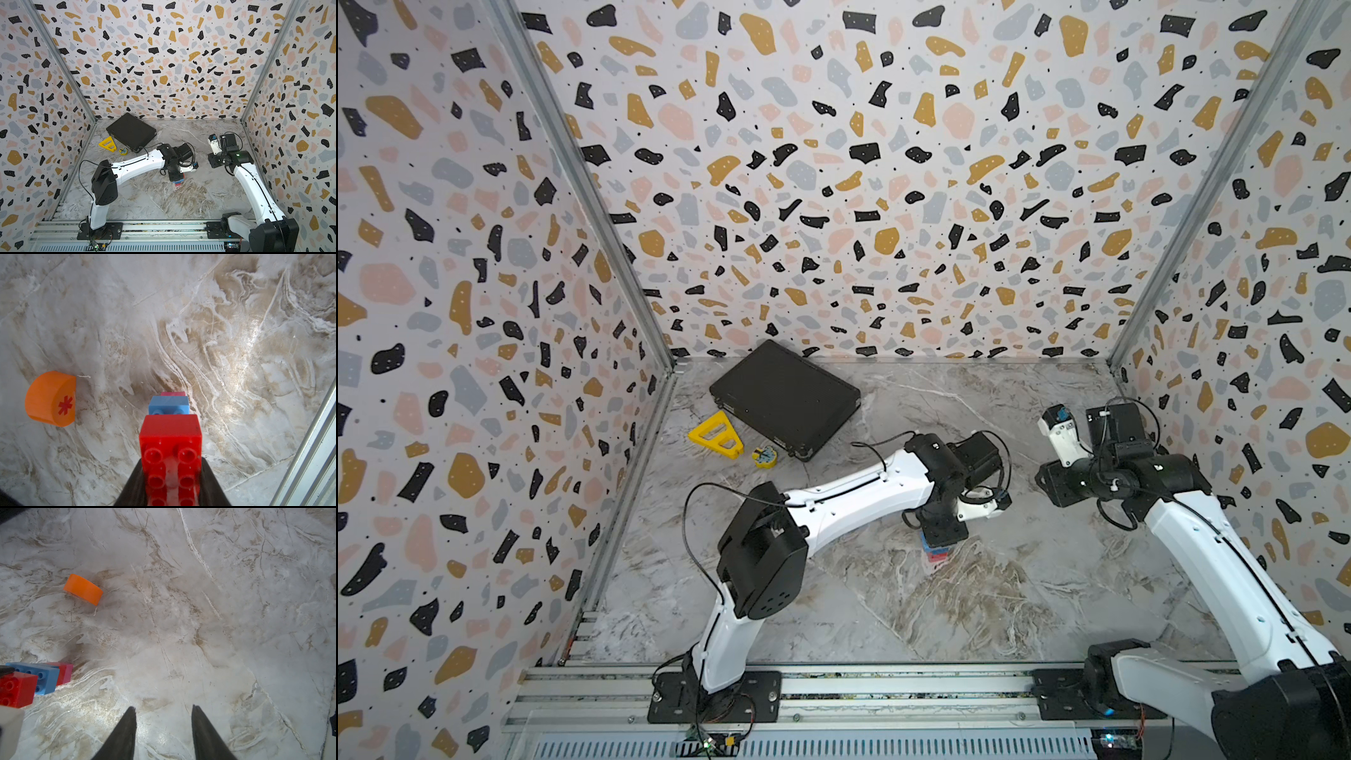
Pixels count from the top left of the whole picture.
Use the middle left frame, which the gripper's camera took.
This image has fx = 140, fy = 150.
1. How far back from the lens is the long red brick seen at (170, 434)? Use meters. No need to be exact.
Approx. 0.07m
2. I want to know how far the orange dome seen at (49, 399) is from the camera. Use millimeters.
Approx. 163mm
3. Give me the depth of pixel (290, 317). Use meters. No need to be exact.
Approx. 0.15m
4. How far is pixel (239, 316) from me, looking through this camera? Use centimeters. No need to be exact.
Approx. 16cm
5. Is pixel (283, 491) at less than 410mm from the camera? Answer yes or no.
Yes
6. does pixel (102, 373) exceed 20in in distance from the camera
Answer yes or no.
No
